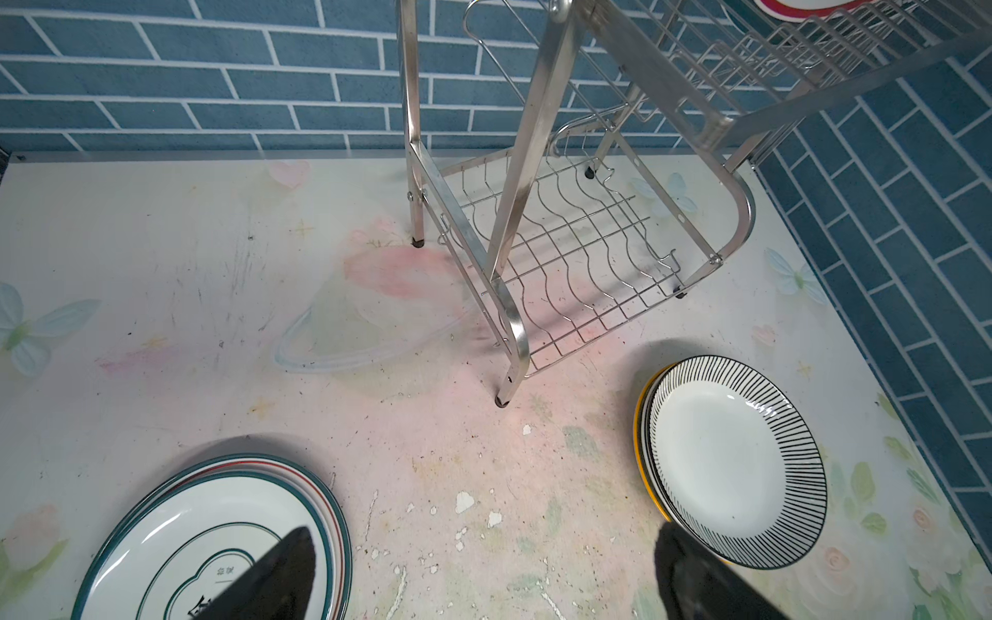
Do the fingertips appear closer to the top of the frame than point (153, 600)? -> Yes.
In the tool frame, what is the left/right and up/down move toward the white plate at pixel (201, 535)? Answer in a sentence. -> The sideways and vertical offset from the gripper's axis to the white plate at pixel (201, 535) is 245 millimetres left and 193 millimetres down.
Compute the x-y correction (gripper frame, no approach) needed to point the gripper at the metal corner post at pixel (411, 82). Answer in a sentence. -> In the gripper frame, pointing the fingers straight at the metal corner post at pixel (411, 82) calls for a shift of 60 millimetres left and 130 millimetres up.
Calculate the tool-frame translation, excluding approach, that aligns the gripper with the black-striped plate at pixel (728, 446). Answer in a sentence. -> Move the gripper 282 millimetres right and 203 millimetres down.
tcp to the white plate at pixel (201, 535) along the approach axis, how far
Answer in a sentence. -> It's 132 millimetres.
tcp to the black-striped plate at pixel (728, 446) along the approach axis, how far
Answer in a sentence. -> It's 239 millimetres.
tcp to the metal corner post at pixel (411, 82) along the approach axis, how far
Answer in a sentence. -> It's 278 millimetres.
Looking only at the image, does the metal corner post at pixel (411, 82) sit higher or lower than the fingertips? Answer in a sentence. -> The metal corner post at pixel (411, 82) is higher in the image.
